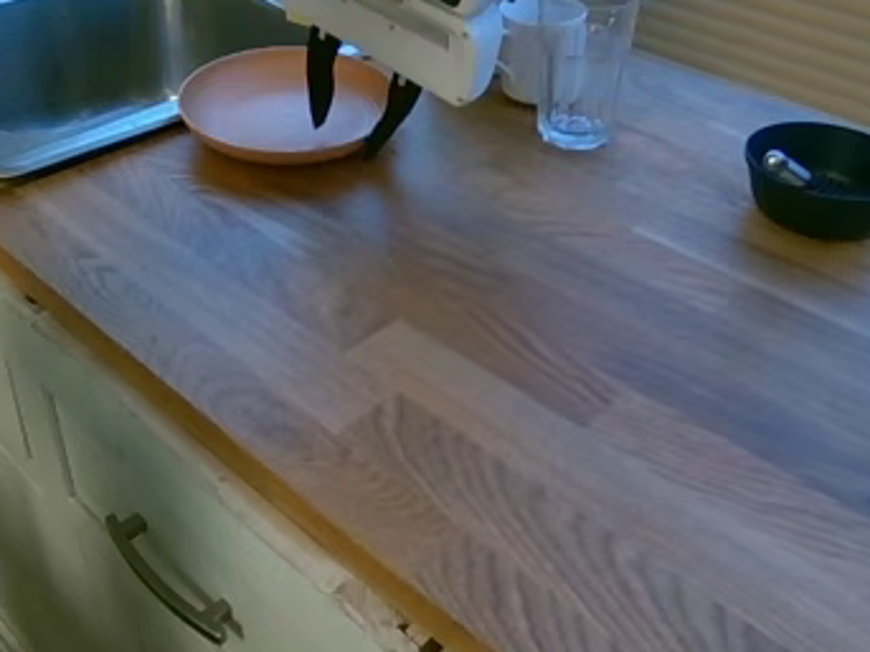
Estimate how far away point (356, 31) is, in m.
0.77
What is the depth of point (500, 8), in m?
0.73
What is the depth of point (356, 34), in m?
0.77
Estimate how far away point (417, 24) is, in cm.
73.6
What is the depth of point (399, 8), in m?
0.74
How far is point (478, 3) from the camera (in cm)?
68.5
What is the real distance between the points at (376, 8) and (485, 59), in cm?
9.3
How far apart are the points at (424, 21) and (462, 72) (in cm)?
4.7
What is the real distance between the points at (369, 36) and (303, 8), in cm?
6.3
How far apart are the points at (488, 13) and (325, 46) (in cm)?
14.9
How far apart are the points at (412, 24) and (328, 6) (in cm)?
7.4
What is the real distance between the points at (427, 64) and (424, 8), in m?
0.05
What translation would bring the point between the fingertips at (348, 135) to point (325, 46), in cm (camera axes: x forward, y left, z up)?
-4.7, 1.6, 6.7
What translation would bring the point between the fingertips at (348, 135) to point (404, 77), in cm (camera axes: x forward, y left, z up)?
-7.6, -4.7, 3.9
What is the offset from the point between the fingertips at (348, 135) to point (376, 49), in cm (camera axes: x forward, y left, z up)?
-8.3, -2.6, 5.9
